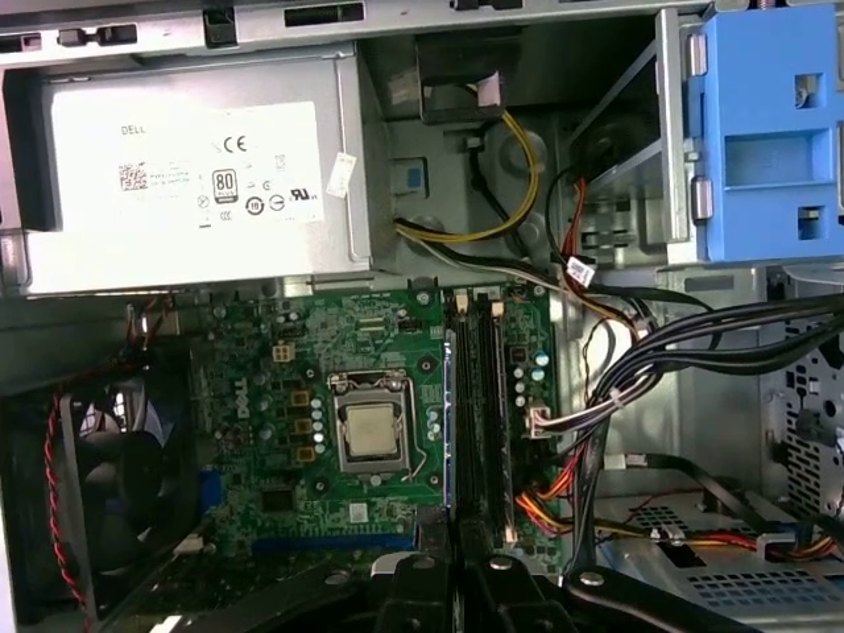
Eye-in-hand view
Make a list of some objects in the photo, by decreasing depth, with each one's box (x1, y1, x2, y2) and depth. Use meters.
green motherboard: [194, 286, 557, 559]; 0.336 m
black cable bundle: [468, 127, 530, 257]; 0.332 m
silver CPU processor: [328, 371, 415, 476]; 0.331 m
yellow wire: [397, 112, 539, 244]; 0.272 m
black cable bundle: [553, 295, 844, 566]; 0.266 m
black cooling fan: [12, 364, 199, 620]; 0.232 m
red twisted wire: [44, 389, 91, 633]; 0.194 m

